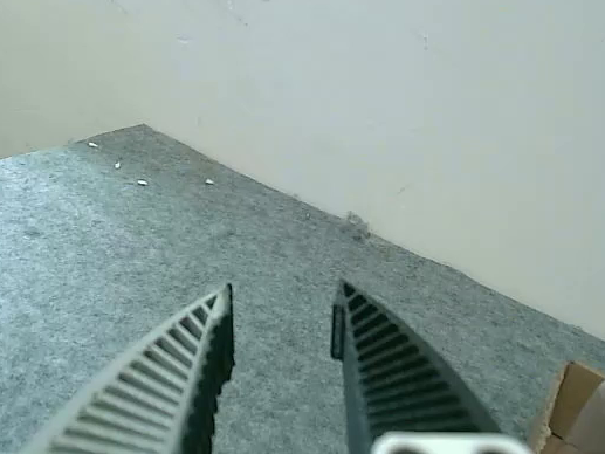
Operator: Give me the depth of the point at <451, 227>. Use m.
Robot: Estimated at 0.487 metres.
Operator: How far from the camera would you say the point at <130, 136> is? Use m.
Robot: 0.595 metres.
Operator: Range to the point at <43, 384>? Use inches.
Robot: 11.1 inches from the camera.
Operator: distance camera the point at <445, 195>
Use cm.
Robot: Roughly 48.0 centimetres.
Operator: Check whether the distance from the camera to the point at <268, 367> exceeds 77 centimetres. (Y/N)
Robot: N
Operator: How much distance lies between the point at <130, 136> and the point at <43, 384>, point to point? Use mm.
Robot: Estimated: 370 millimetres.
